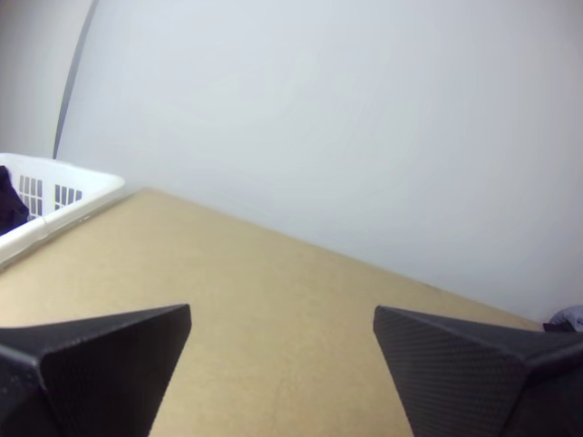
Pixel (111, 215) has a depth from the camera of 38.4 centimeters.
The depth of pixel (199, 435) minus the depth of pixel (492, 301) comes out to -55.3 centimeters.
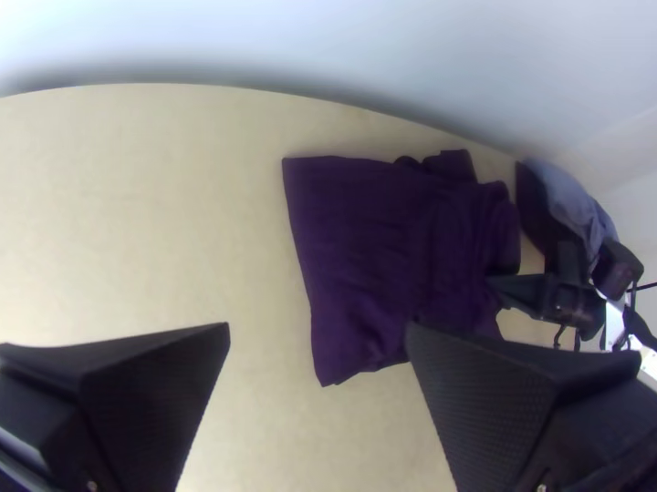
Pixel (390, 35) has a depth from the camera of 38.8 centimeters.
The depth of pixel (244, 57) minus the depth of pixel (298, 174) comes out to 8.6 centimeters.
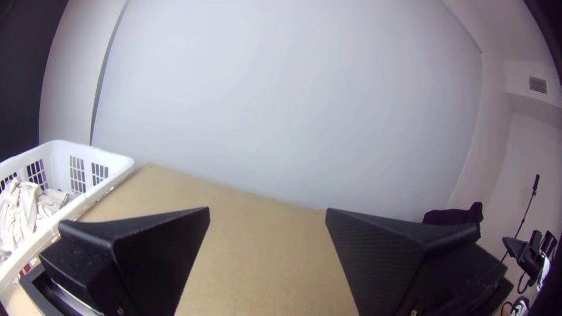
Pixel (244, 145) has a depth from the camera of 65.5 centimeters.
